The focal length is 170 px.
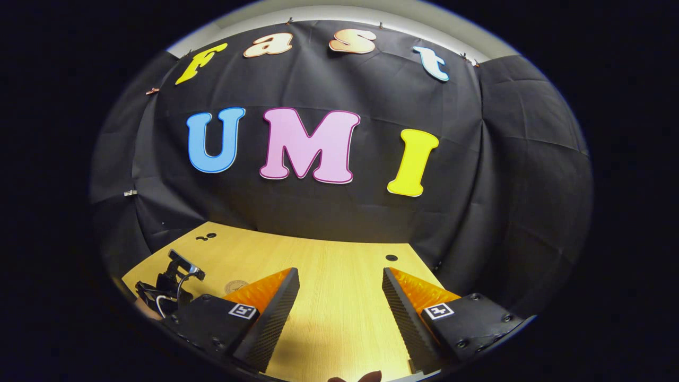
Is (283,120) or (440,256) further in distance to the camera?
(440,256)

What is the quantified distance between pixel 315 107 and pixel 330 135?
0.136 meters

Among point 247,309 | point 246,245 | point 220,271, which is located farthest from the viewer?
point 246,245

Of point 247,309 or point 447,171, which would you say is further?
point 447,171

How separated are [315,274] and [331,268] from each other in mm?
66

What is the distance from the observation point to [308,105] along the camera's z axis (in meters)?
0.546

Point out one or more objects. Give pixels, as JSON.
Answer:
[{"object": "black cloth wall", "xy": [504, 185]}, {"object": "cable", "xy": [160, 303]}]

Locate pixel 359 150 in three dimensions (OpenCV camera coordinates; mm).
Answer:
(80, -196, 614)

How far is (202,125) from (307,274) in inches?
32.60

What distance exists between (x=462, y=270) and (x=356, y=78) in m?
1.104

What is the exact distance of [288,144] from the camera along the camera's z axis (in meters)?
0.591

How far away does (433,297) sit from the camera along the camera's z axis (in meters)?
0.081

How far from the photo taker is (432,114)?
567 mm

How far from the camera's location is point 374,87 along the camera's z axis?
532mm

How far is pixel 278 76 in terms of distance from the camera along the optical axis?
490mm

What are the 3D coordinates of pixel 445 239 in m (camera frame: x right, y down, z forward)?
(0.550, 0.245, 0.733)

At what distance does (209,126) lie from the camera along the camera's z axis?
1.753ft

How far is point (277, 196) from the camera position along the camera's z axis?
67.4 centimetres
